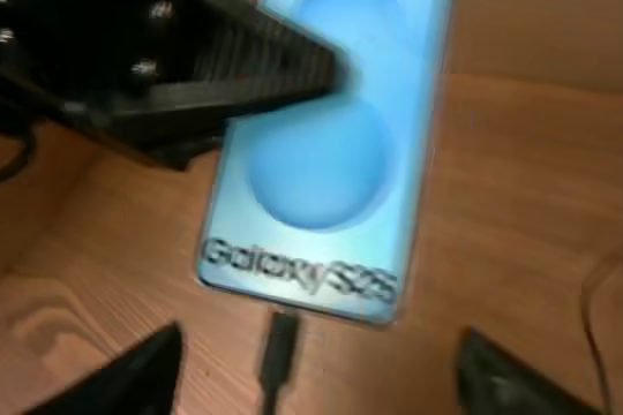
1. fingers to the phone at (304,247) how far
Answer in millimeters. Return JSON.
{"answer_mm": 35}
